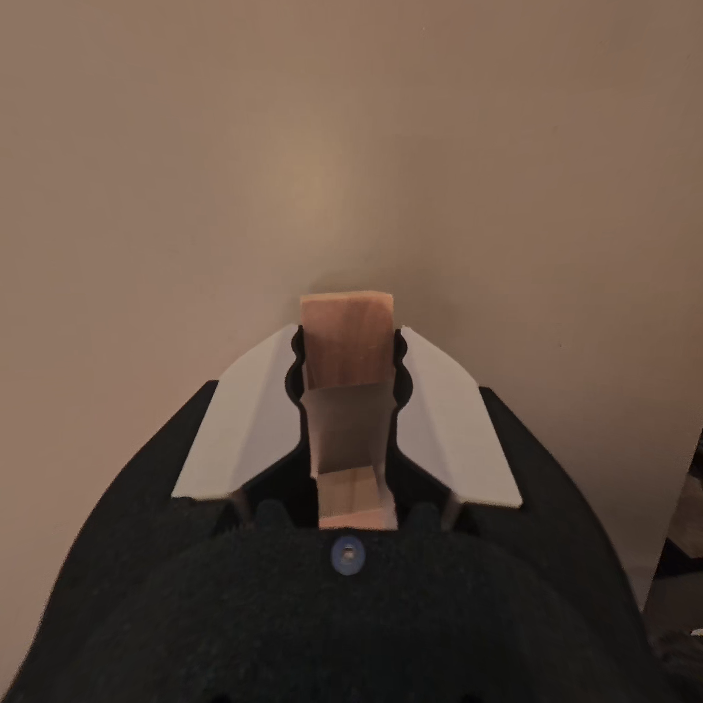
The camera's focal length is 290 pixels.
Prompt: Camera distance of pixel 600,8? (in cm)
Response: It's about 14.3 centimetres away.

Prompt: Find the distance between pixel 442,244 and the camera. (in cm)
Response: It's about 16.8 centimetres away.

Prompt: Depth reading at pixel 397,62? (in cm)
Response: About 14.3 centimetres from the camera.

